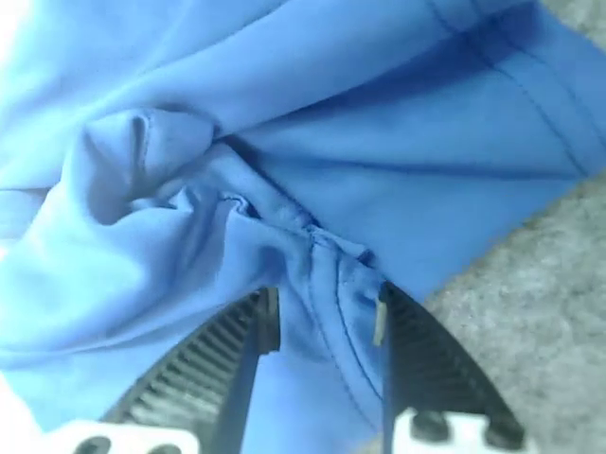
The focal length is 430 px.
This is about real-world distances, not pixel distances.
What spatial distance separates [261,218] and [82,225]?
0.046 m

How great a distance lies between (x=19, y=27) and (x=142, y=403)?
130 millimetres

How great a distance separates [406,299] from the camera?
12.1cm

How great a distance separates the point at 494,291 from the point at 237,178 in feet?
0.302

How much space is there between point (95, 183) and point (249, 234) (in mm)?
41

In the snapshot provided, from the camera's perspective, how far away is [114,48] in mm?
134

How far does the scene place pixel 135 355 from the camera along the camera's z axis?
0.462 feet

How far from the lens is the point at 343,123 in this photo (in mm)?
121

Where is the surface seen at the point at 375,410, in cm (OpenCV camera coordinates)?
(2.3, 5.6, 13.0)

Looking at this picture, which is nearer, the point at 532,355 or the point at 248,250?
the point at 248,250

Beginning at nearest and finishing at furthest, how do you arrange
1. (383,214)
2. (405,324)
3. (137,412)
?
1. (137,412)
2. (405,324)
3. (383,214)

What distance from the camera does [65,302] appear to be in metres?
0.122

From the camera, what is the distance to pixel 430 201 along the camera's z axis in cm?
12.9

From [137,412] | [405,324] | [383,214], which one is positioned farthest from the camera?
[383,214]

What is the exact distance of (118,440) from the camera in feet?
0.235

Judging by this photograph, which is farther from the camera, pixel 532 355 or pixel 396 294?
pixel 532 355

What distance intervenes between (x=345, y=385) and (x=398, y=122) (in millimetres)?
80

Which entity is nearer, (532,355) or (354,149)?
(354,149)

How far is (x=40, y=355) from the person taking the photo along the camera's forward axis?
5.51 inches

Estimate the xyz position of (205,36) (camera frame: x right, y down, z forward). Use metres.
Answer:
(-0.029, -0.059, 0.133)

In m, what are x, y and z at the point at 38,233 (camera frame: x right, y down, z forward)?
(-0.077, 0.002, 0.125)

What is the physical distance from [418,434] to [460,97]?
0.272 feet

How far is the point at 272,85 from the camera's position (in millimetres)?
110
